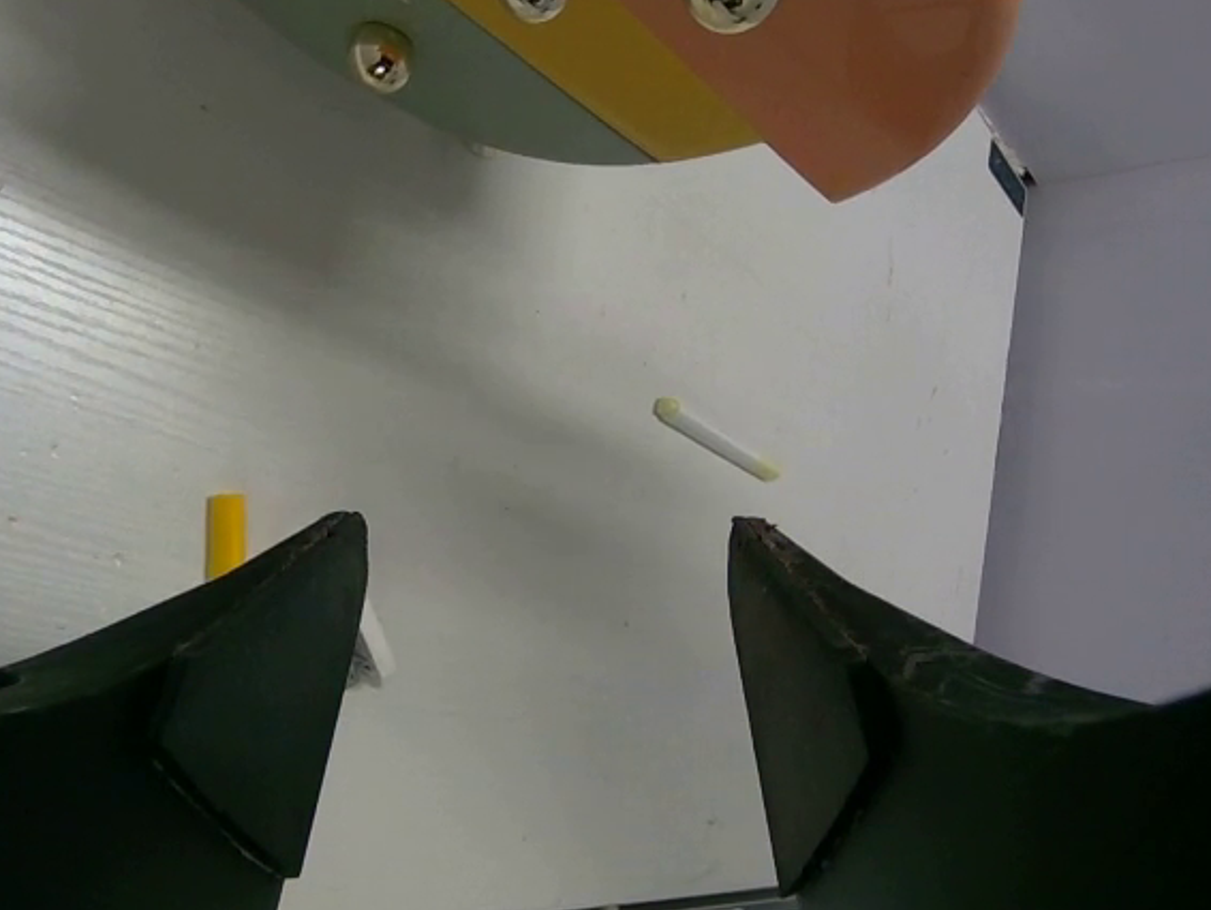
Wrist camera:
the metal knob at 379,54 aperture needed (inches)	0.8
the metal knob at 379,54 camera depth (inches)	11.1
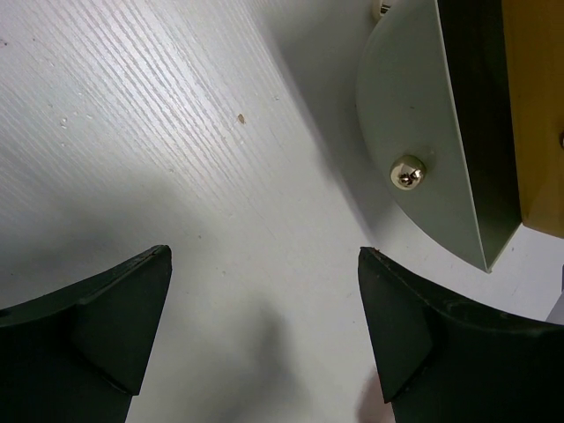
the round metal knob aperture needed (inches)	0.9
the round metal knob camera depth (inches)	9.0
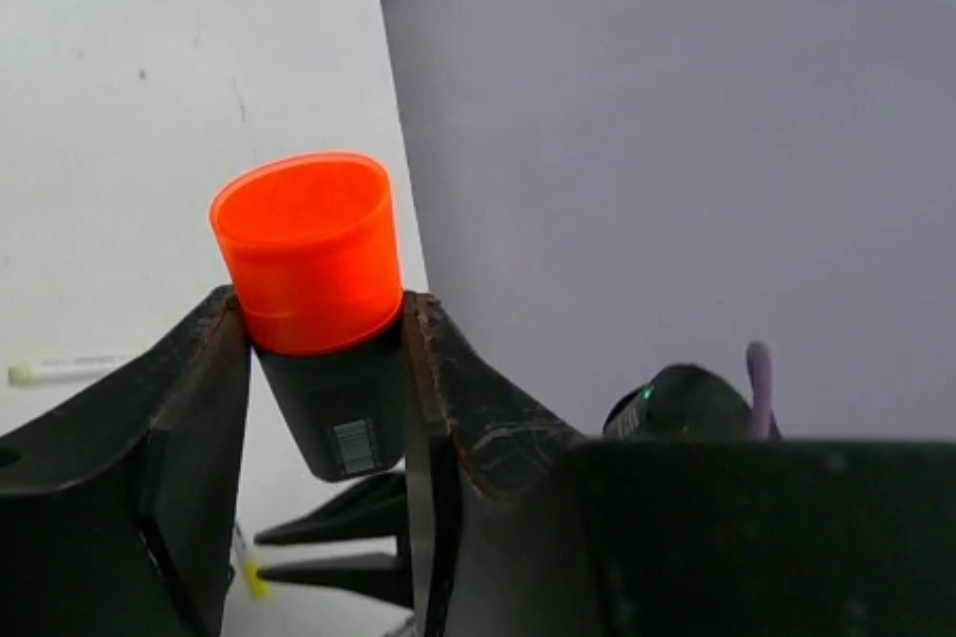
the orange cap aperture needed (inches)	1.0
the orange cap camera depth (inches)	4.9
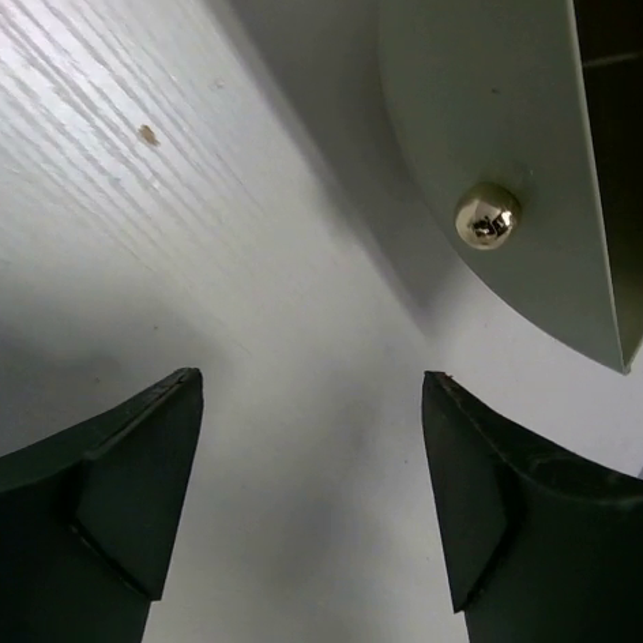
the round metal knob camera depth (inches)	7.2
